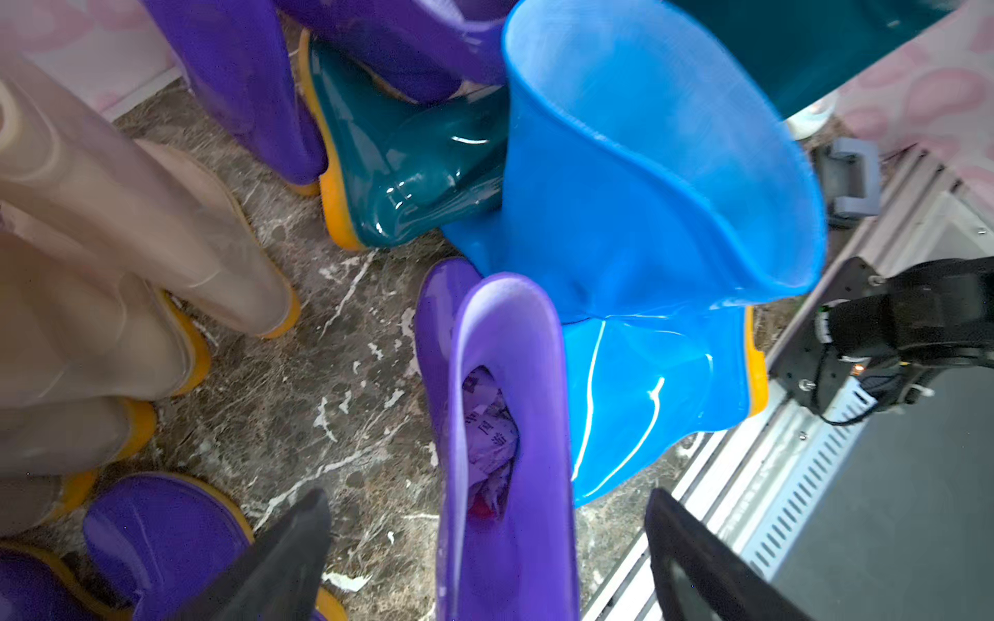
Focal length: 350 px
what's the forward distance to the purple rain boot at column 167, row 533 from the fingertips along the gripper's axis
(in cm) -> 11.0
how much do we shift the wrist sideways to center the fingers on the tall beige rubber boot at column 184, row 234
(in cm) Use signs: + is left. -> +17.1
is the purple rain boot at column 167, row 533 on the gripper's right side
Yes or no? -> No
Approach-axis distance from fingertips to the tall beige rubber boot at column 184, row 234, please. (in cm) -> 13.2
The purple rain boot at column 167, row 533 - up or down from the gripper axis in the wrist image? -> down
